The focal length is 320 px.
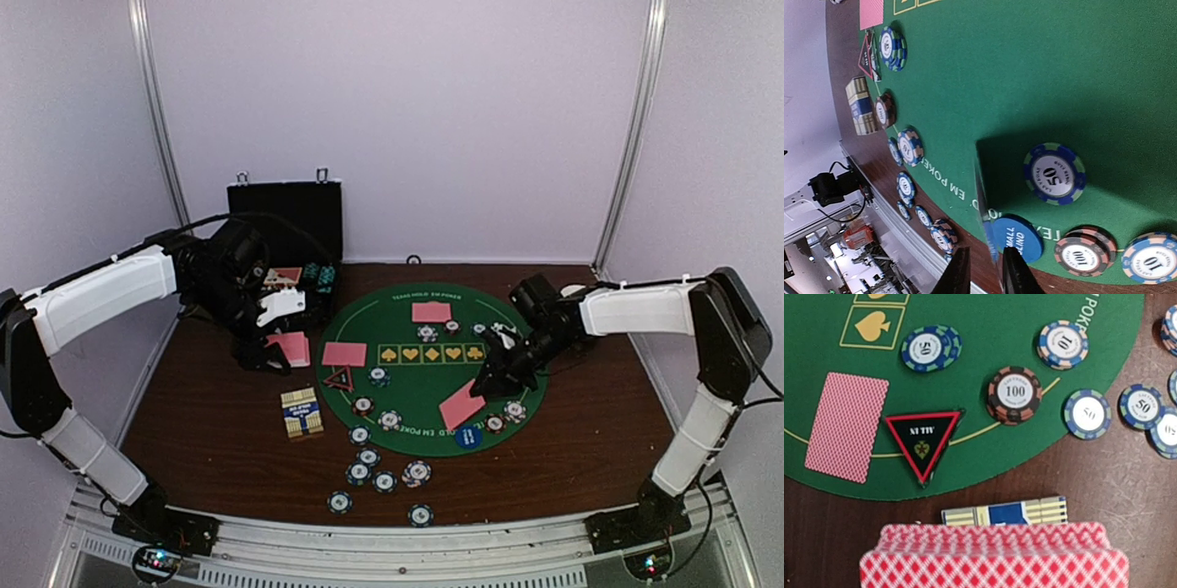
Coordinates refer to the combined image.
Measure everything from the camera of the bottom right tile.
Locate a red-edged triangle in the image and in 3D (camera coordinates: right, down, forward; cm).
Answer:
(922,443), at (-4.4, 0.1, 24.0)

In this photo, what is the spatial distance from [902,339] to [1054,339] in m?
0.128

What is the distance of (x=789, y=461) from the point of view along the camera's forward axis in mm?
258

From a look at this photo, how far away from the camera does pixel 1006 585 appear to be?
0.212ft

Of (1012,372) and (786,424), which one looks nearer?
(1012,372)

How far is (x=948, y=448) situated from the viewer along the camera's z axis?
0.248 meters

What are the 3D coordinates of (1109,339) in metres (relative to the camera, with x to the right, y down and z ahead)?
(0.109, -0.088, 0.249)

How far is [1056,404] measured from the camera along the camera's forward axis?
24.6 cm

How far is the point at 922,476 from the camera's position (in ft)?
0.778

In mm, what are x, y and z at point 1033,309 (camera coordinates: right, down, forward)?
(45, -114, 257)

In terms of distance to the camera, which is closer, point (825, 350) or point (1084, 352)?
point (1084, 352)

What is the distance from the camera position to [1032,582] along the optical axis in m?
0.064

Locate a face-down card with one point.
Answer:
(848,426)

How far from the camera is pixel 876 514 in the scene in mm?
250

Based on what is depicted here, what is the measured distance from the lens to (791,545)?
253 mm

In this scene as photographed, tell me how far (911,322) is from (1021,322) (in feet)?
0.311

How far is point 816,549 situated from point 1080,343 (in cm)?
28.9

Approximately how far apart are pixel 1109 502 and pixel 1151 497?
0.038 m

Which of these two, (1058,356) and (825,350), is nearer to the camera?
(1058,356)
